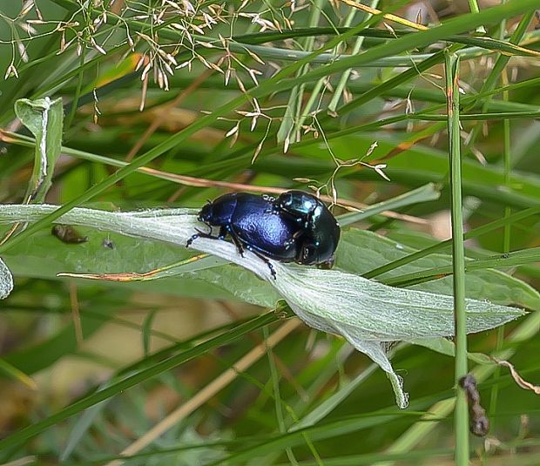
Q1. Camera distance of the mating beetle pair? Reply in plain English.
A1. The mating beetle pair appears at a camera distance of 96 millimeters.

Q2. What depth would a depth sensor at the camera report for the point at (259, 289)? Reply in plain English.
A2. Seen from the camera, the point at (259, 289) lies at a depth of 94 millimeters.

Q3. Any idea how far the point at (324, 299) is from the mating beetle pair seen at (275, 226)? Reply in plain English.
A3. Taking depth into account, the point at (324, 299) and the mating beetle pair seen at (275, 226) are 18 millimeters apart.

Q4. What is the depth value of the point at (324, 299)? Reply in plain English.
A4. The camera's distance to the point at (324, 299) comes out to 79 millimeters.

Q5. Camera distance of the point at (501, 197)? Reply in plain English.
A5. Looking through the camera, the point at (501, 197) is about 112 millimeters away.

